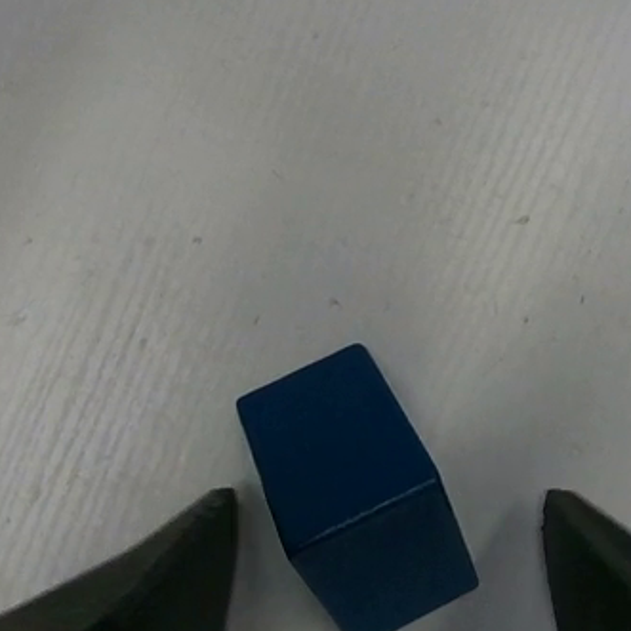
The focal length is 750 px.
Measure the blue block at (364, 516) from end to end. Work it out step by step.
Real span: about 5.6 cm
Edges: (293, 374), (415, 618)
Span in pixels = sqrt((415 - 293)^2 + (618 - 374)^2) = 273 px
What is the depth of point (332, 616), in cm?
14.5
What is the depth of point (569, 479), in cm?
16.1
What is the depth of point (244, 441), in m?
0.15
